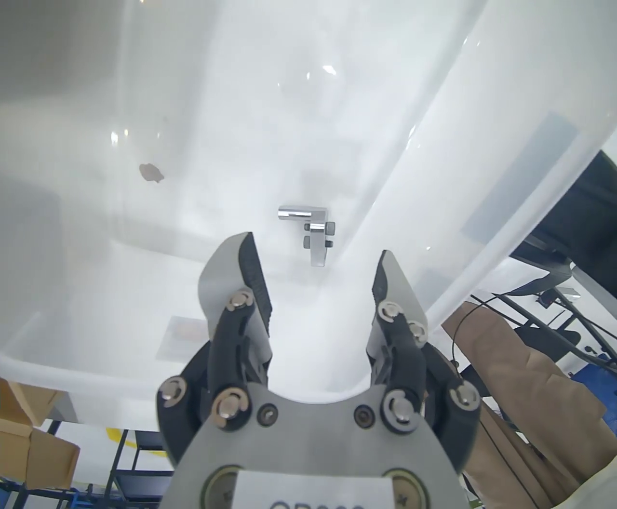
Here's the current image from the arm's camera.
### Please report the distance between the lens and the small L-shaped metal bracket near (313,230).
17.0 cm

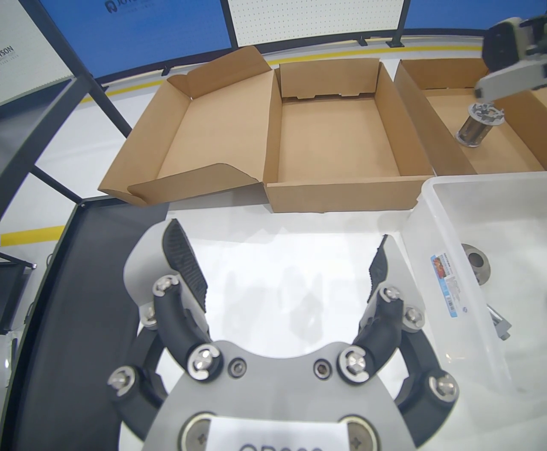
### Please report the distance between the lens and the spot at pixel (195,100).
43.3 cm

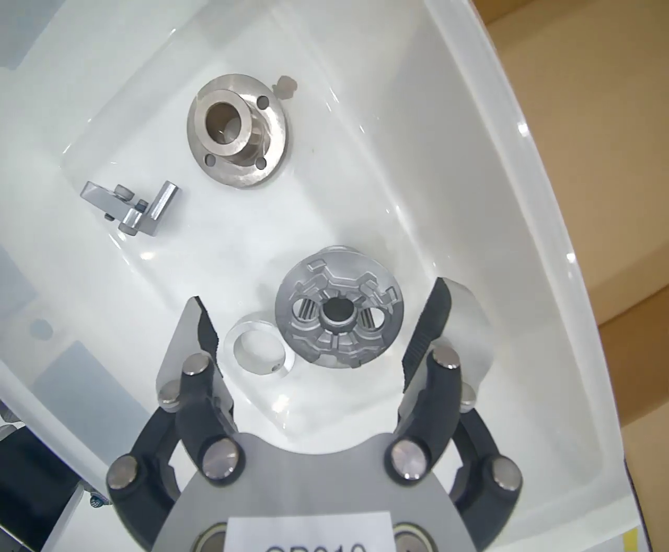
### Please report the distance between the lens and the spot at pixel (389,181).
15.3 cm

